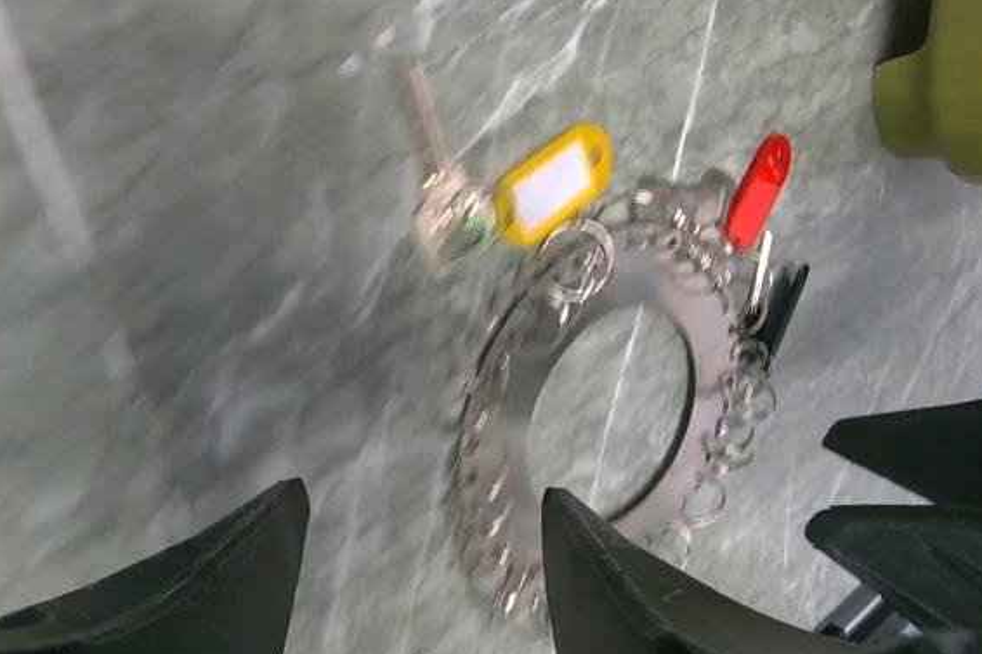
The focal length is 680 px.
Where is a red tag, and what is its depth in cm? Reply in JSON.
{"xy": [765, 177], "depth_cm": 25.8}
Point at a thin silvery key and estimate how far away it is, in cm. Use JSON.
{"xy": [457, 221], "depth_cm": 18.6}
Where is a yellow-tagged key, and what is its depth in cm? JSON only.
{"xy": [542, 193], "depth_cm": 19.7}
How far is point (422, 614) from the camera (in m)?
0.226
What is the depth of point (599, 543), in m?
0.105
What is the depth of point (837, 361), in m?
0.346
